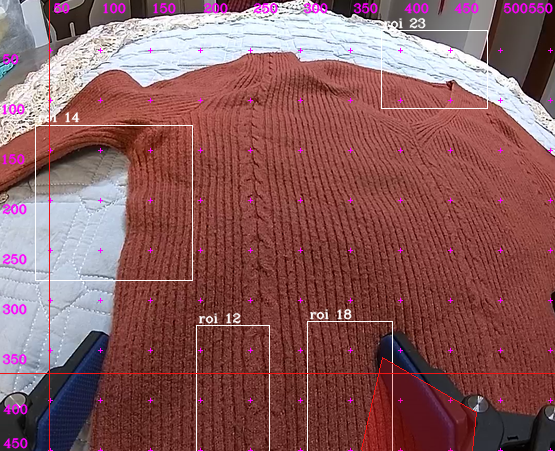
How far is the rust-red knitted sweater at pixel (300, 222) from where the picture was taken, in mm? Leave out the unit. 137
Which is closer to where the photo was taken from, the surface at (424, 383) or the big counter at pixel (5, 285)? surface at (424, 383)
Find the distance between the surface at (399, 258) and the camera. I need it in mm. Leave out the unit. 131
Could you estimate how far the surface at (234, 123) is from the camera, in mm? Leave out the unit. 182
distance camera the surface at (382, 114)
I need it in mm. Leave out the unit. 223
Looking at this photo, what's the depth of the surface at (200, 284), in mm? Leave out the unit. 114
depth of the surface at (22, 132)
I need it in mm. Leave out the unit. 199
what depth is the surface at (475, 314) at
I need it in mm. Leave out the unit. 114
